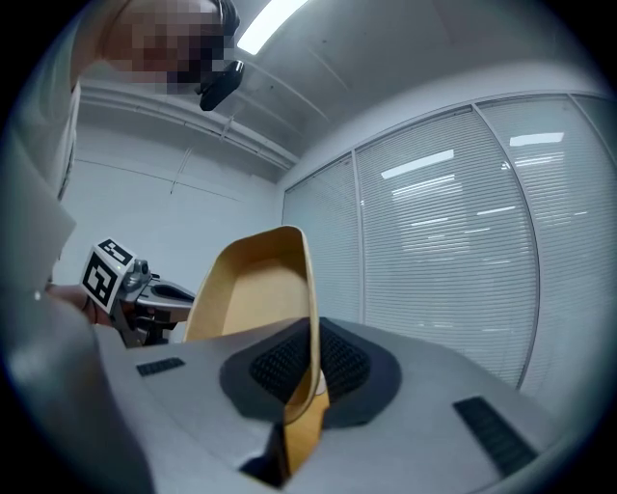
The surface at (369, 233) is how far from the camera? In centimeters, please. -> 103.3 cm
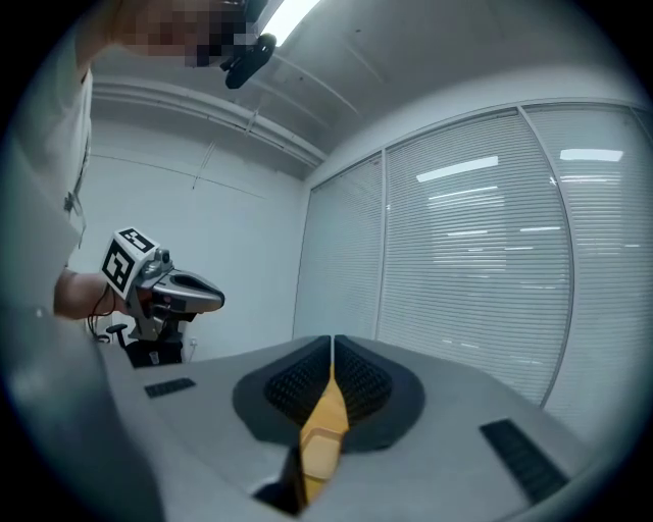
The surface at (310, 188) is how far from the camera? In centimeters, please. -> 193.8 cm
